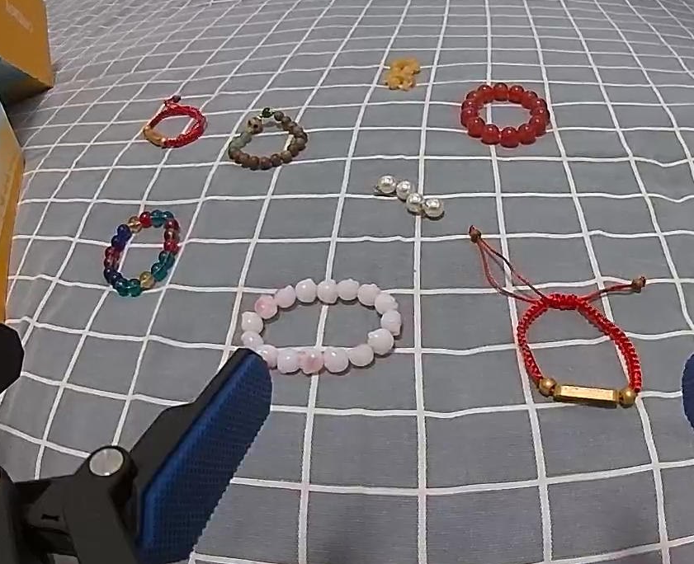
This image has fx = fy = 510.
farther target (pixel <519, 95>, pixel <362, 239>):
pixel <519, 95>
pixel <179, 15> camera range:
63.4 cm
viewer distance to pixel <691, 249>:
25.0 cm
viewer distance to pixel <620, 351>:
22.1 cm
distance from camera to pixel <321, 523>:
19.6 cm
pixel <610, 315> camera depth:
23.5 cm
